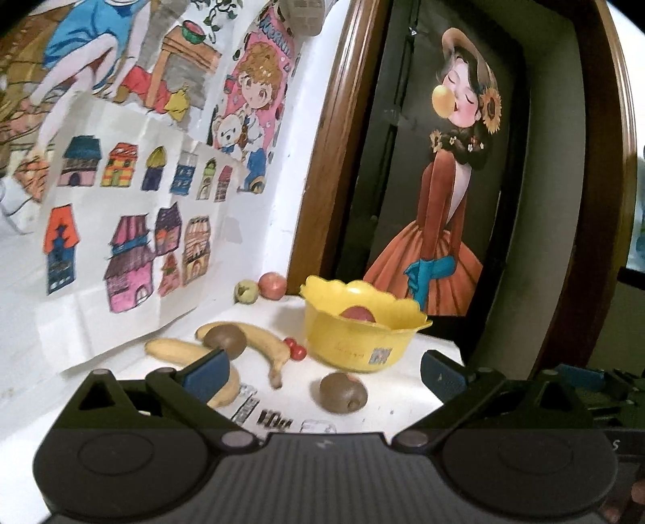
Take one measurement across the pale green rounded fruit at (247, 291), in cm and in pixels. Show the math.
Actual size ≈ 5.3 cm
Endpoints: (234, 291), (259, 291)
Size in the image = 259 − 234 = 25 px
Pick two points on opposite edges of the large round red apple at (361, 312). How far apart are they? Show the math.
Actual size ≈ 5.2 cm
Endpoints: (344, 310), (373, 315)
Size in the image = √((373 − 344)² + (315 − 310)²) = 29 px
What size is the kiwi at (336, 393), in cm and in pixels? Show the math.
Actual size ≈ 5.7 cm
Endpoints: (319, 393), (367, 393)
Size in the image = 367 − 319 = 48 px
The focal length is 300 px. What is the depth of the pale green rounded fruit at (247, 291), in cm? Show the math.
Depth = focal length × actual size / size in the image = 300 × 5.3 / 25 = 63.6 cm
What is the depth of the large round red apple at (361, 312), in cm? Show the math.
Depth = focal length × actual size / size in the image = 300 × 5.2 / 29 = 53.8 cm
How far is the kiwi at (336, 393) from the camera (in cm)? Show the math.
Depth = focal length × actual size / size in the image = 300 × 5.7 / 48 = 35.6 cm
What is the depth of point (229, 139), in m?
0.43
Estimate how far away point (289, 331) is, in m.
0.55
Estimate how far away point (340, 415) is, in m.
0.34
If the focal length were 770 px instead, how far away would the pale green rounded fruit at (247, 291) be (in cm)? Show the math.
Depth = focal length × actual size / size in the image = 770 × 5.3 / 25 = 163.2 cm
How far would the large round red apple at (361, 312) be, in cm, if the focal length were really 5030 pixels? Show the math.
Depth = focal length × actual size / size in the image = 5030 × 5.2 / 29 = 901.9 cm
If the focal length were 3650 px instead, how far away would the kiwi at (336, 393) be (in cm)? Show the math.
Depth = focal length × actual size / size in the image = 3650 × 5.7 / 48 = 433.4 cm
